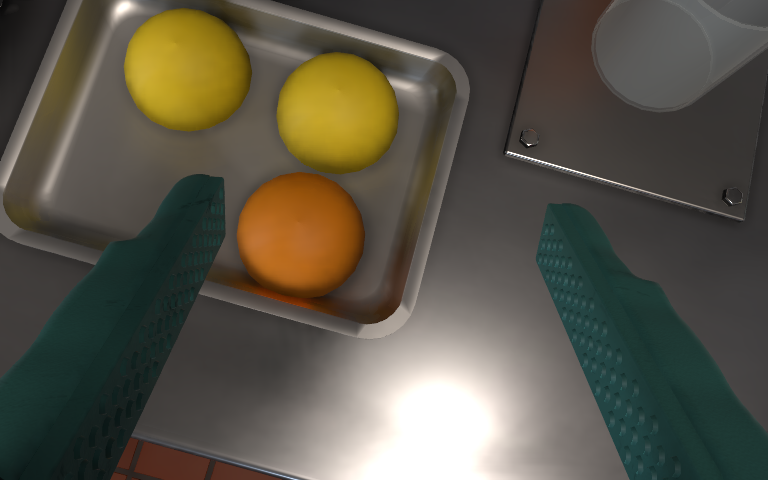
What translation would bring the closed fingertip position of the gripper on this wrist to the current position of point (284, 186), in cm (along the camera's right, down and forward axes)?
(-5.3, -2.3, 17.7)

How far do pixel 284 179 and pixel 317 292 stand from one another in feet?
0.208

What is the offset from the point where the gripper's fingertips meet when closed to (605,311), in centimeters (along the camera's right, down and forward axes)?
(4.1, 1.9, -4.6)

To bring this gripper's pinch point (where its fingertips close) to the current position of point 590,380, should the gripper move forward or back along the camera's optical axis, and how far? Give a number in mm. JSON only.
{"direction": "back", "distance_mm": 41}

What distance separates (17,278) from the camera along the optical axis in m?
0.357

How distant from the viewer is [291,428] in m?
0.352

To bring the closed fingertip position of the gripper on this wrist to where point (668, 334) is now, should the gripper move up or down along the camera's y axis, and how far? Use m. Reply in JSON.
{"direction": "down", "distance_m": 0.022}

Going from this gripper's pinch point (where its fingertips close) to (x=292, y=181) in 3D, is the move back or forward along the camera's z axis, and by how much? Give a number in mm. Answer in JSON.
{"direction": "forward", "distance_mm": 180}

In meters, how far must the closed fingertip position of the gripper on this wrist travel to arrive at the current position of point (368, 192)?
0.211

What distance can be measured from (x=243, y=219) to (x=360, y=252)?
0.066 metres

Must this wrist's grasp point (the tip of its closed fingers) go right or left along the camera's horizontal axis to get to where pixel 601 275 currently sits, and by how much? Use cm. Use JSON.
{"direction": "right", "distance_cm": 4.4}

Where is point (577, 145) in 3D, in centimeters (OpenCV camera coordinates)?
(11.5, -5.6, 39.0)

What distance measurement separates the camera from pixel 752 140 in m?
0.400

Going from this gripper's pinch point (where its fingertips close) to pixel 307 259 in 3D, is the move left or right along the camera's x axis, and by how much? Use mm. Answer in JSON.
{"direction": "left", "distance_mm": 40}

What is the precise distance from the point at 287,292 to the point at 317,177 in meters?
0.064

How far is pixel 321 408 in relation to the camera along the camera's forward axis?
35.6 cm

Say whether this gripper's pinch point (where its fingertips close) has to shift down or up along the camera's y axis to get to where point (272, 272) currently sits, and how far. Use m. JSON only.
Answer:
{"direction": "down", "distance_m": 0.022}

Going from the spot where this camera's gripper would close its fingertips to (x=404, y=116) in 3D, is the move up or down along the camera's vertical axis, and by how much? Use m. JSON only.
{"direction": "up", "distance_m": 0.068}

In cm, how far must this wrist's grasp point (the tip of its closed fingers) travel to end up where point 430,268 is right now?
21.0

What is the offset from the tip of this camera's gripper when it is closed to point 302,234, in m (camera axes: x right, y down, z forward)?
(-0.042, 0.003, 0.166)
